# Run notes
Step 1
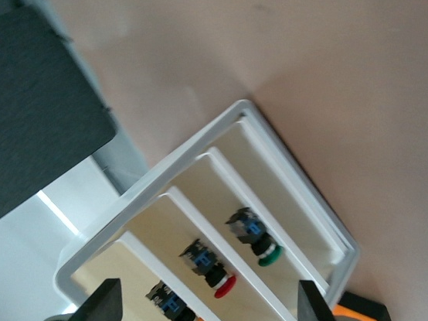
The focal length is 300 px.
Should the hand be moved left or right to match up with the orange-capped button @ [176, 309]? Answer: Relative to my fingers, the orange-capped button @ [176, 309] is on my left.
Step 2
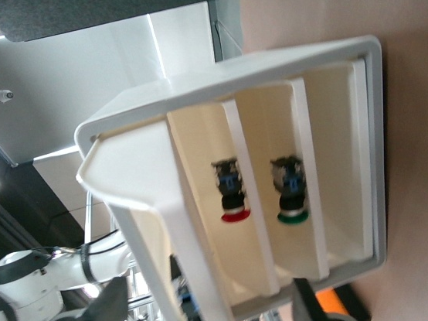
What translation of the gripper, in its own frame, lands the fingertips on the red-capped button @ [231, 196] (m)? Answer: The TCP reaches the red-capped button @ [231, 196] after a tool-frame translation of 0.014 meters to the right, 0.026 meters up and 0.216 meters forward.
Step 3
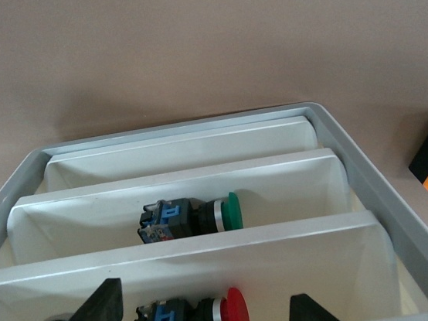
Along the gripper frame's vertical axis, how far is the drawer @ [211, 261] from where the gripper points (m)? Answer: The up/down move of the end effector in its own frame that lines it up with the drawer @ [211, 261] is 0.012 meters up.
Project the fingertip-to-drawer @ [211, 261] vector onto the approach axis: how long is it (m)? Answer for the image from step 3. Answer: The drawer @ [211, 261] lies ahead of the gripper tips, along the gripper axis, by 0.023 meters.
